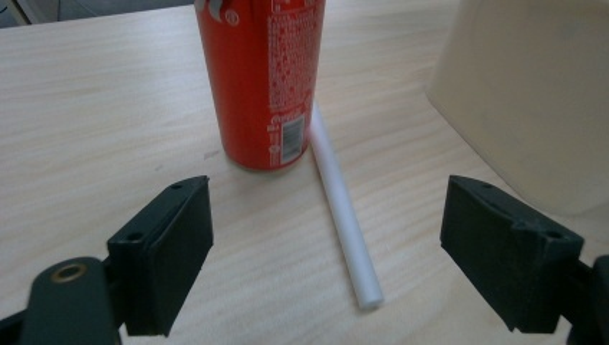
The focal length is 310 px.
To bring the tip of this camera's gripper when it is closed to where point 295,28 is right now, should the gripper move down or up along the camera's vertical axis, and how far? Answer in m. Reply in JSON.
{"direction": "up", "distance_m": 0.068}

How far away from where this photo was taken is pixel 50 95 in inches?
8.86

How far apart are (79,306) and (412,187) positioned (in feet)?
0.592

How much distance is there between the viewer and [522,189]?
195mm

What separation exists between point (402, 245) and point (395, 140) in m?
0.080

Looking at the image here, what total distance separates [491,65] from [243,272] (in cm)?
18.7

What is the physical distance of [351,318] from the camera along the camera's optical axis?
148 millimetres

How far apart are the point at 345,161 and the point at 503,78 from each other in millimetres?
105

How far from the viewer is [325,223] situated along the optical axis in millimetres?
177

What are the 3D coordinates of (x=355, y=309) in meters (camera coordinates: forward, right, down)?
(0.151, 0.025, 0.066)

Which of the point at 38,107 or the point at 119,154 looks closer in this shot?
the point at 119,154

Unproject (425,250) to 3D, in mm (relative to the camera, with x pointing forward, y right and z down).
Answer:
(172, 67, 43)

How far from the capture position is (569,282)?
63 millimetres

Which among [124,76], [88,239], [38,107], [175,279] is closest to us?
[175,279]

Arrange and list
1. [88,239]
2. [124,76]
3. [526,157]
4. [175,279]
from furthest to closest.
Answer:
[124,76], [526,157], [88,239], [175,279]

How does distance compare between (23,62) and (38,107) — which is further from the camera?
(23,62)

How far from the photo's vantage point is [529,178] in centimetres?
18.9

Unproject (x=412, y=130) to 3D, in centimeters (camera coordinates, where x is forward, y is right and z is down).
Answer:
(22.9, 8.0, -3.1)

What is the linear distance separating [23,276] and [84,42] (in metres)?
0.209

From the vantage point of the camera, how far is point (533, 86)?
168 millimetres

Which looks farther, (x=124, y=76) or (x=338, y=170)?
(x=124, y=76)

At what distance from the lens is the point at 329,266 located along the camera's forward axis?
0.163 metres

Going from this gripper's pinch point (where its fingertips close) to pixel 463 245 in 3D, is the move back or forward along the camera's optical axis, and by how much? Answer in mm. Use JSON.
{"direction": "back", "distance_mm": 26}

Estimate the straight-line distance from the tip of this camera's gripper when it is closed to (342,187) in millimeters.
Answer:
74

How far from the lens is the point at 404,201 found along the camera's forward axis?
19.0 centimetres

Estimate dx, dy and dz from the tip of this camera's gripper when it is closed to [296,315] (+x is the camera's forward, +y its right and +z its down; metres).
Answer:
(0.034, -0.013, 0.060)

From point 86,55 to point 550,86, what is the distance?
327mm
